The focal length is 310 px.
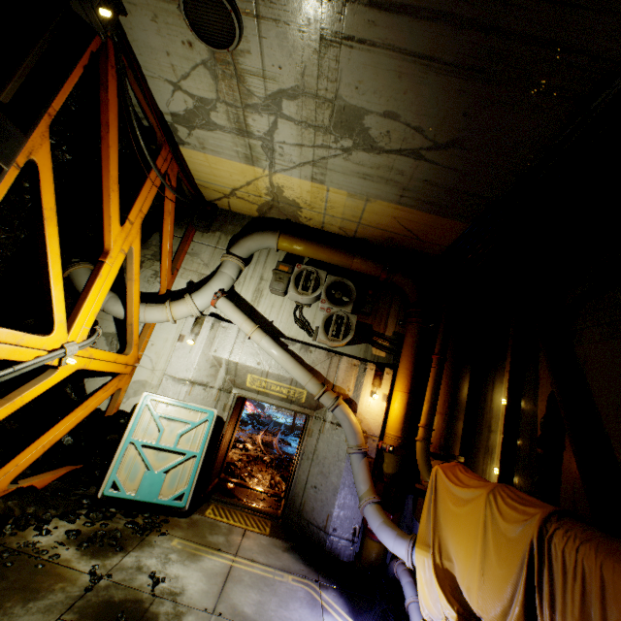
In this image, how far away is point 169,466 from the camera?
621 centimetres

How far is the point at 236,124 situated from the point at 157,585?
7294 millimetres

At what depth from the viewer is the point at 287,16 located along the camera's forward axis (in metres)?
3.83

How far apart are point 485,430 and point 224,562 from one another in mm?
5789

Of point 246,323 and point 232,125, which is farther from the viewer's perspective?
point 246,323

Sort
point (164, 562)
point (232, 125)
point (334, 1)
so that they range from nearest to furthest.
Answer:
point (334, 1) < point (164, 562) < point (232, 125)

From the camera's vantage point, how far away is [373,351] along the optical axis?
791 centimetres

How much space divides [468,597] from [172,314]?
7.16m

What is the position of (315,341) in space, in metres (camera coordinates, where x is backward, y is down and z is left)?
(-7.92, 0.78, -0.14)

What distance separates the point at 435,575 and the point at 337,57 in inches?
287

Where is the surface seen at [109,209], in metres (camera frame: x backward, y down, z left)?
(-5.35, -1.75, 3.47)

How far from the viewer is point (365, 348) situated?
312 inches

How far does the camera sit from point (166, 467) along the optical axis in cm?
619

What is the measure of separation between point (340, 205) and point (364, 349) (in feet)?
11.7

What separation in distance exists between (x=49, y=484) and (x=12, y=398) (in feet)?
7.46

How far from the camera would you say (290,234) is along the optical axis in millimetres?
7965

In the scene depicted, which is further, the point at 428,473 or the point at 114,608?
the point at 428,473

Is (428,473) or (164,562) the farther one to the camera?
(428,473)

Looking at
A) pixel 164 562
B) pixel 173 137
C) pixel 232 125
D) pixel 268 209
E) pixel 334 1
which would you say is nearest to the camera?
pixel 334 1

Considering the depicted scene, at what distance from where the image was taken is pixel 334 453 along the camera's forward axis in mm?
7031

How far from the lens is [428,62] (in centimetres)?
387

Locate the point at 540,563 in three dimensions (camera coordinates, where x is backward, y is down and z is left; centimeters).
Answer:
(-328, 267, -243)

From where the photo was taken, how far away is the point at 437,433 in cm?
662
